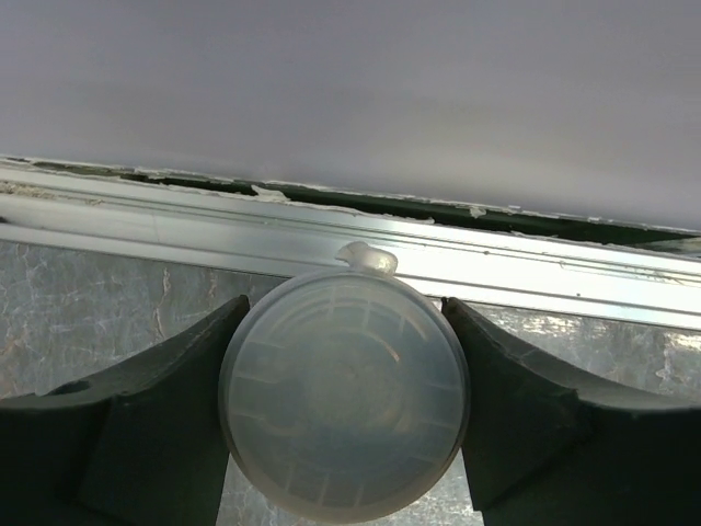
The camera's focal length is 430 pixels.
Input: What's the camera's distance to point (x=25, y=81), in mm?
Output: 275 mm.
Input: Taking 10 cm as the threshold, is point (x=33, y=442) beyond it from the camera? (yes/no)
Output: No.
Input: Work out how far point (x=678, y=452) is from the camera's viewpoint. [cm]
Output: 4.9 cm.
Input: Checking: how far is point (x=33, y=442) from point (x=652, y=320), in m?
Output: 0.312 m.
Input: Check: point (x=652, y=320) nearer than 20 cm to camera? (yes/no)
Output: No.
